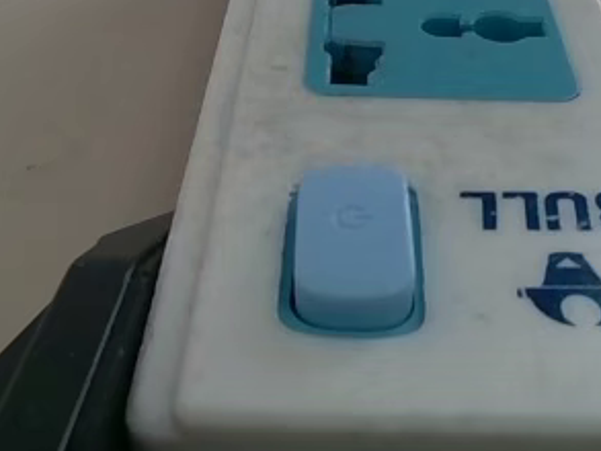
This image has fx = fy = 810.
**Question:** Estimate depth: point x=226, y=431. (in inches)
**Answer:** 2.6 inches, roughly.

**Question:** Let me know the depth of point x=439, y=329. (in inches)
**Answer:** It's about 2.7 inches away.

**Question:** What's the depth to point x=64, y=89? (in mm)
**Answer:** It's roughly 152 millimeters from the lens.

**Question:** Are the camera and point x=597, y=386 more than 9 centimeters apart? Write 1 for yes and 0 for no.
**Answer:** 0

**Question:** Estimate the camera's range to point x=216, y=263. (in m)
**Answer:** The depth is 0.075 meters.

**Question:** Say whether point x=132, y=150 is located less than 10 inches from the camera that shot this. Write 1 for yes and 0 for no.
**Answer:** 1

